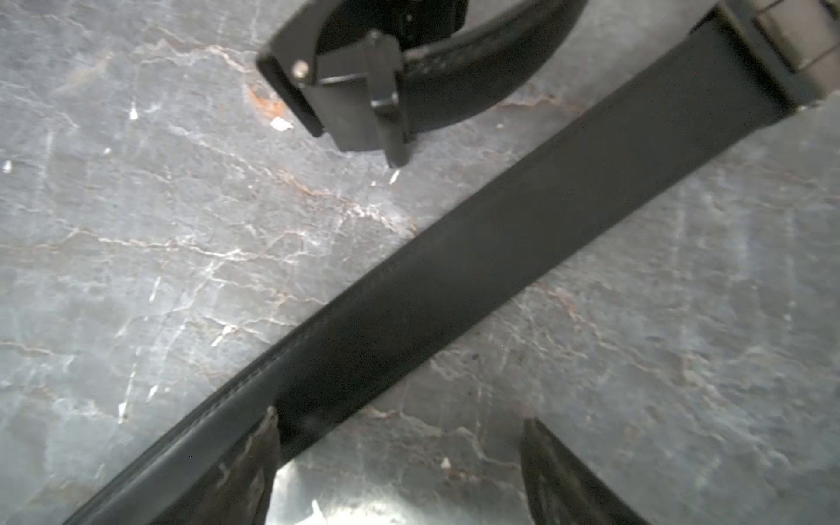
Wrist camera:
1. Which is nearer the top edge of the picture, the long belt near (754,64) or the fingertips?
The long belt near (754,64) is nearer the top of the picture than the fingertips.
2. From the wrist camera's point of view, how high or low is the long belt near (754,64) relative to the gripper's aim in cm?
9.9 centimetres up relative to the gripper axis.
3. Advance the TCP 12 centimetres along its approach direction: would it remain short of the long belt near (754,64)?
Nope
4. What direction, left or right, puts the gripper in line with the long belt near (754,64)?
From what I can see, right.
